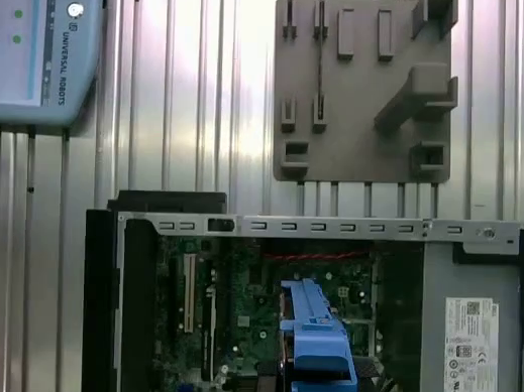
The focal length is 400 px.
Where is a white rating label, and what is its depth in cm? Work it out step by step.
Pixel: (473, 317)
Edge pixels: (445, 346), (497, 347)
Size in the image = √((497 - 445)² + (347 - 346)²) = 52 px
Physical size ≈ 4.1 cm
Depth = focal length · physical size / size in the image = 400 · 4.1 / 52 = 31.5 cm
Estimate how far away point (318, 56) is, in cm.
46.7
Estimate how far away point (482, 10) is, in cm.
48.2
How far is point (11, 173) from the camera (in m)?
0.47
